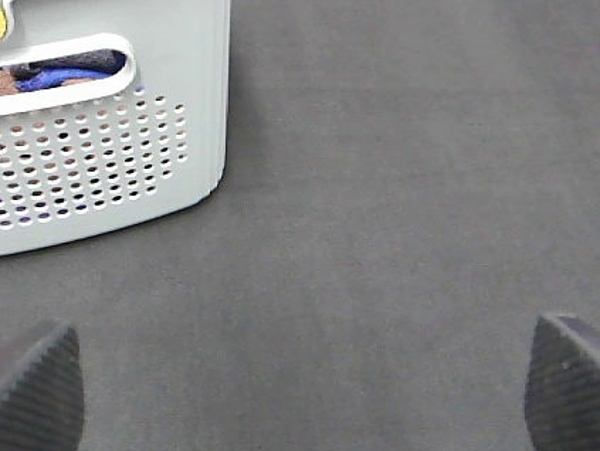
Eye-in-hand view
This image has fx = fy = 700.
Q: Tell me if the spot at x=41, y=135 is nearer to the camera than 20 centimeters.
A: Nope
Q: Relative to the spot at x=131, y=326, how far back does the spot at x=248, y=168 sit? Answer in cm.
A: Taking the spot at x=131, y=326 as the reference, the spot at x=248, y=168 is farther away by 8.2 centimeters.
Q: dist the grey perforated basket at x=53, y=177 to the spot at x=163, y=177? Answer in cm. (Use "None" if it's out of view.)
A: From the grey perforated basket at x=53, y=177 to the spot at x=163, y=177 it is 6.4 centimeters.
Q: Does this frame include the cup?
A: Nope
